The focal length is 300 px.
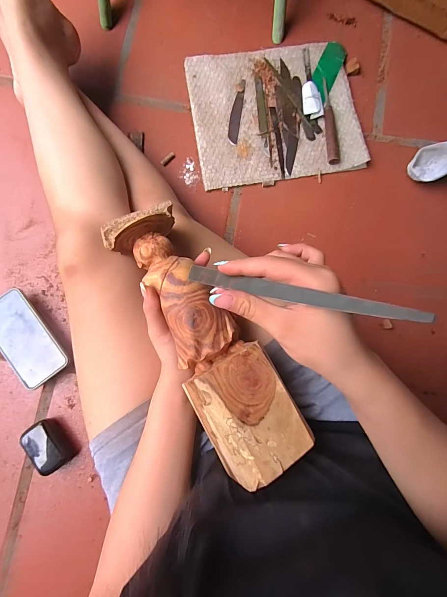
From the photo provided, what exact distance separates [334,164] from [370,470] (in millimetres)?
503

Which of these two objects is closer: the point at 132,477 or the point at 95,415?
the point at 132,477

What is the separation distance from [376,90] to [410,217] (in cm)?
27.3

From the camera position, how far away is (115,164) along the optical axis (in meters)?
0.444

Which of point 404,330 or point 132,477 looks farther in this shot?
point 404,330

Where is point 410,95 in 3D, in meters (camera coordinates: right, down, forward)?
(0.376, -0.407, 0.610)

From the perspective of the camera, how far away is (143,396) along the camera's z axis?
1.153ft

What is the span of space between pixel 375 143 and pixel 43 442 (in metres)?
0.783

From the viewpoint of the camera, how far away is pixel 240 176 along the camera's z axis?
566mm

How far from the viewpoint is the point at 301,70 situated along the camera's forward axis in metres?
0.610

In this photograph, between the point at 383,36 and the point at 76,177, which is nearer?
the point at 76,177

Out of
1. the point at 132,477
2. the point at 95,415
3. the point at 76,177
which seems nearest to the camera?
the point at 132,477

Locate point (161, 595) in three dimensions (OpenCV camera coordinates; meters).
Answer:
(-0.041, 0.195, 0.200)

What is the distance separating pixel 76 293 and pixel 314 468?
0.324 meters

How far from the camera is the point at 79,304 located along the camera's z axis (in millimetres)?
362

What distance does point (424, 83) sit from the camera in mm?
605

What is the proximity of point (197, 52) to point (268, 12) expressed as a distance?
0.180m

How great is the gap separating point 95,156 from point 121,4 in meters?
0.487

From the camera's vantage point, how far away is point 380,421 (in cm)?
24.0

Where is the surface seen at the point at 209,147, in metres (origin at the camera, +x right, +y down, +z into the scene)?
(-0.026, -0.285, 0.574)

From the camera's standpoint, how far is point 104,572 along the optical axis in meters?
0.290

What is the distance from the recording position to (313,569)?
0.685 feet

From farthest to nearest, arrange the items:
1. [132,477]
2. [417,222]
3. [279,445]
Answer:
[417,222] → [132,477] → [279,445]
